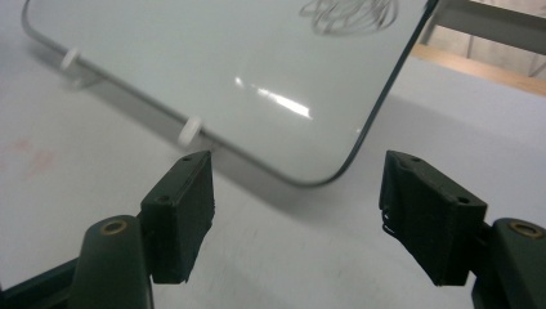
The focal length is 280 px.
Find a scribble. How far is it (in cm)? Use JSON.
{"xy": [350, 14], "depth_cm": 19.2}
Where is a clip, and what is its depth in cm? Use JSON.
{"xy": [188, 133], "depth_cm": 21.0}
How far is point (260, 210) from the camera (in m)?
0.207
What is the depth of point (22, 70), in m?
0.311
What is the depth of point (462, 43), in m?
1.741
